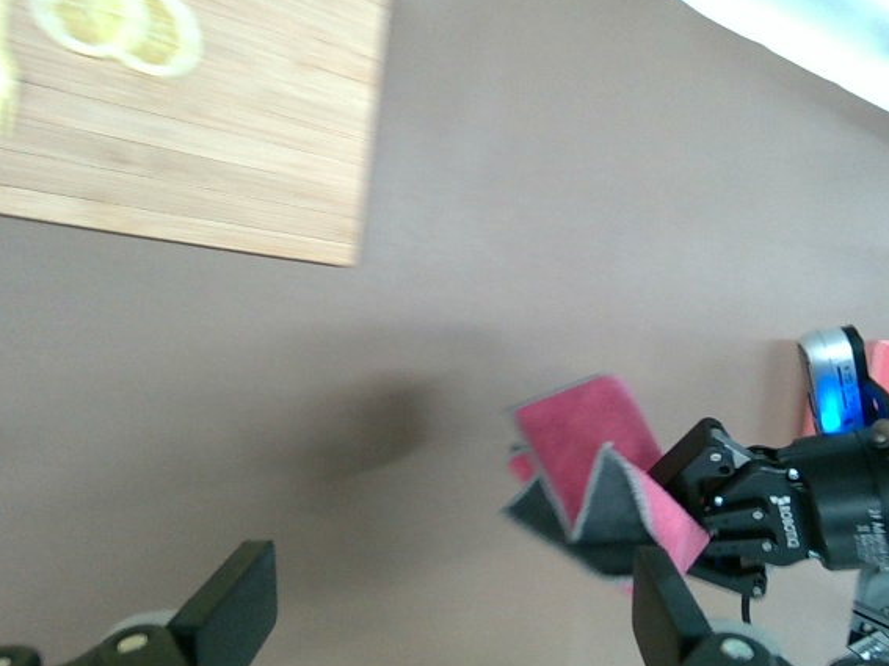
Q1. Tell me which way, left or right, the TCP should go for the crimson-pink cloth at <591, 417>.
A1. Right for the crimson-pink cloth at <591, 417>.

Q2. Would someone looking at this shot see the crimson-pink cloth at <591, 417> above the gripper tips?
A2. Yes.

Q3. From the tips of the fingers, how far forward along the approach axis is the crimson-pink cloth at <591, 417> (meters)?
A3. Still 0.234 meters.

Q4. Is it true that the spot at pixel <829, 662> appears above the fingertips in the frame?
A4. No.

